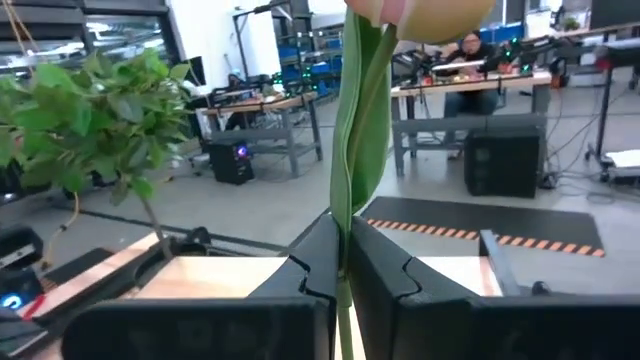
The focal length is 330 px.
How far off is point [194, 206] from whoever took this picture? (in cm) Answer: 321.6
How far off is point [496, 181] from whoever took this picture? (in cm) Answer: 248.0
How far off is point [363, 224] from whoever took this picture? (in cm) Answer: 9.9
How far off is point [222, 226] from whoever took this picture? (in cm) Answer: 272.9
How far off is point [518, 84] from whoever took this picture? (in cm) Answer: 243.9
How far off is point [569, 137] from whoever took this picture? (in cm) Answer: 324.2
